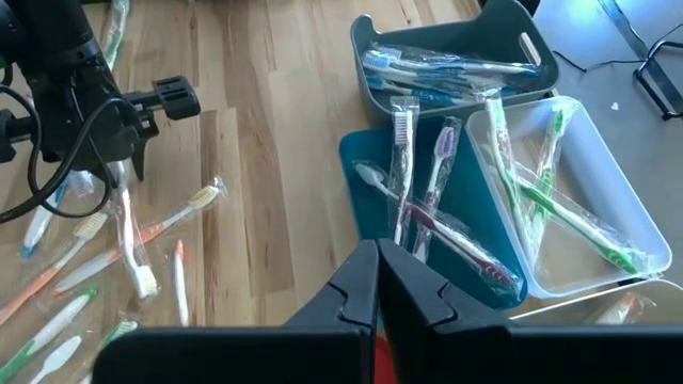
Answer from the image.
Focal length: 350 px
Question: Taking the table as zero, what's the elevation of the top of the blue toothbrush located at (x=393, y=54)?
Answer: 0.069 m

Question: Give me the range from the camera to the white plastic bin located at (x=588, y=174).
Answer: 0.350 m

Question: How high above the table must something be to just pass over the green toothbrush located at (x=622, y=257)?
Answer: 0.069 m

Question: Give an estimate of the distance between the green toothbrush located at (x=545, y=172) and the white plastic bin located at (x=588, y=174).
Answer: 0.044 m

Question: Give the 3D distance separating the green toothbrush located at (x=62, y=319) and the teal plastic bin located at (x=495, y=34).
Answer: 0.546 m

